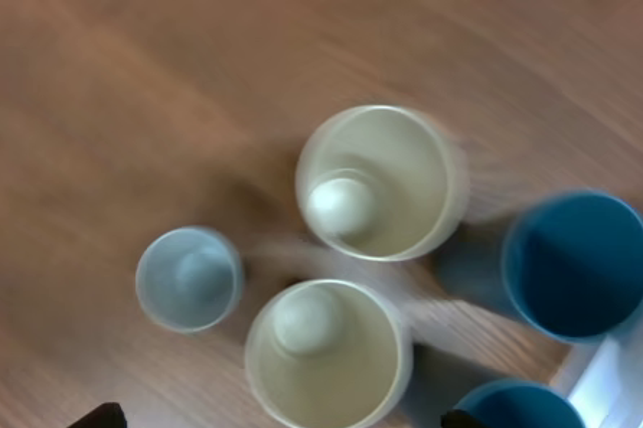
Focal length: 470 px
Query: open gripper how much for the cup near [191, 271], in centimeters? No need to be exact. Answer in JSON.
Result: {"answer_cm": 10}
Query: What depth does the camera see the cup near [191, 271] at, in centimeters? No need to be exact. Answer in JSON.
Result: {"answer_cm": 44}
